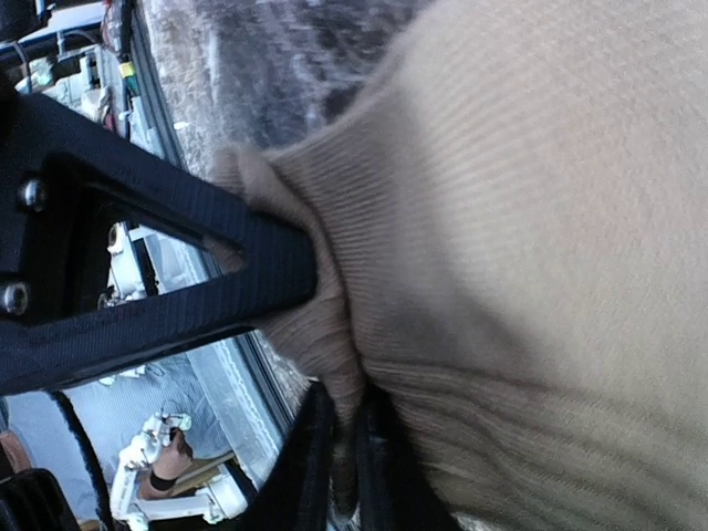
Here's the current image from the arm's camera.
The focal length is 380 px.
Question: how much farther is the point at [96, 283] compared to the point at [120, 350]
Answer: 28 mm

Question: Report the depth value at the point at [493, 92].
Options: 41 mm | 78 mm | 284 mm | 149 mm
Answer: 41 mm

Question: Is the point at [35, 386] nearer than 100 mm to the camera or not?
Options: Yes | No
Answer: Yes

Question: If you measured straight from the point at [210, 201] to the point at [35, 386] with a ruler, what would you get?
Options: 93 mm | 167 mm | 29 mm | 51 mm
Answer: 51 mm

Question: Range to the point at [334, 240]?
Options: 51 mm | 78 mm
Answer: 78 mm

